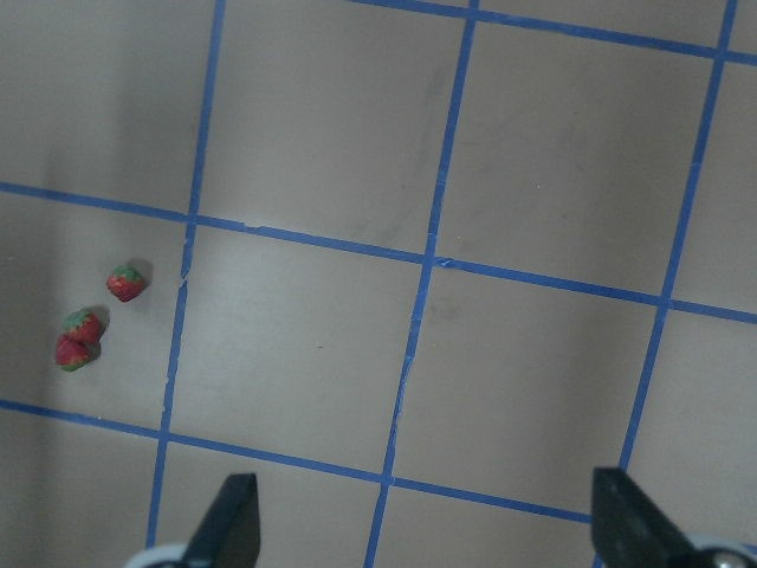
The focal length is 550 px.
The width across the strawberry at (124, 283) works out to 1.2 in.
